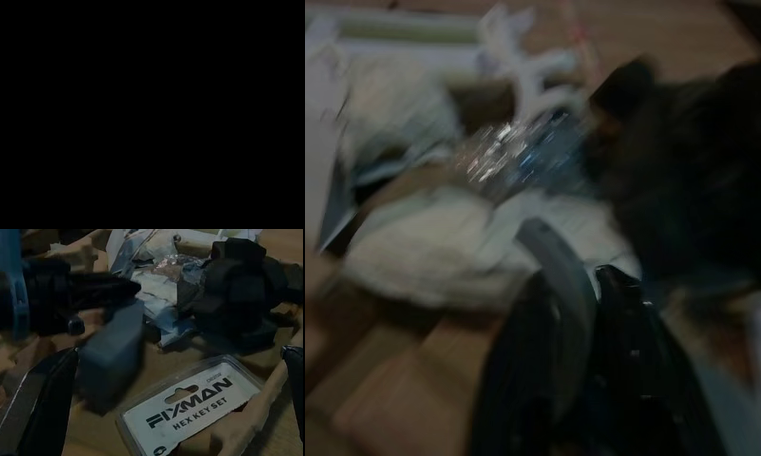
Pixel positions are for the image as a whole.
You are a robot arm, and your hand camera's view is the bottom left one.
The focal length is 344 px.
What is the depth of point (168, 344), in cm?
32.6
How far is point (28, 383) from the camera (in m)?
0.08
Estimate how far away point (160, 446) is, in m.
0.24
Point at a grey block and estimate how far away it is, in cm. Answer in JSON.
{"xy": [111, 349], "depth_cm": 29.6}
